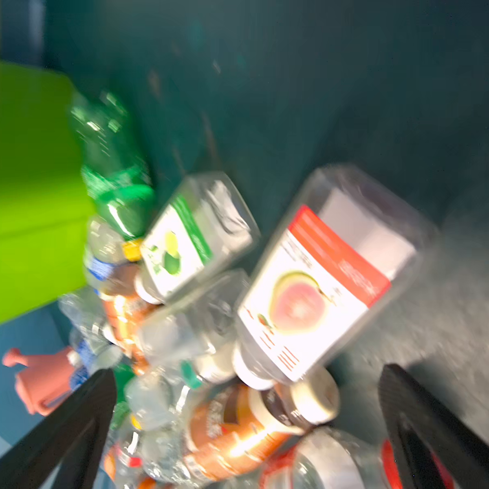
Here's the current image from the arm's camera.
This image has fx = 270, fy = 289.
Looking through the camera, the pink watering can is about 63.4 cm away.
The nearer to the camera, of the brown bottle seen at [241, 426] and the red label seen at [352, 270], is the red label.
A grasp on the red label seen at [352, 270] requires a jaw opening of about 1.5 cm.
The actual distance between the red label seen at [352, 270] and the brown bottle seen at [241, 426] is close to 15.6 cm.
